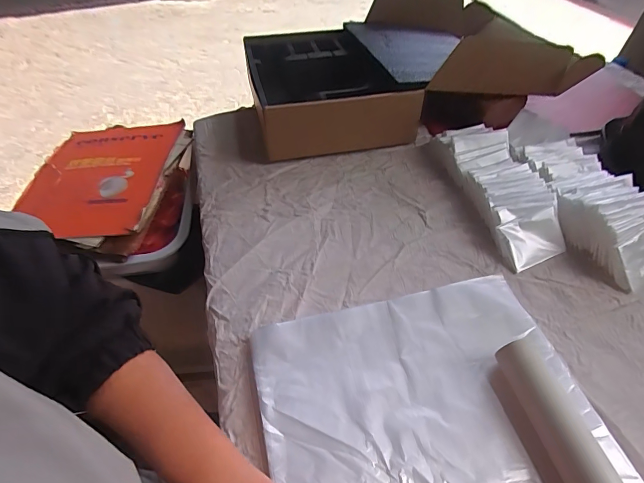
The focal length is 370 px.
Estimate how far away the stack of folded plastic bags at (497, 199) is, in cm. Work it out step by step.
Opposite edges: (463, 129), (547, 259)
Actual span ≈ 22.8 cm
Apparent span = √((547 - 463)² + (259 - 129)²) = 155 px
Depth = focal length · actual span / apparent span = 370 · 22.8 / 155 = 54.4 cm
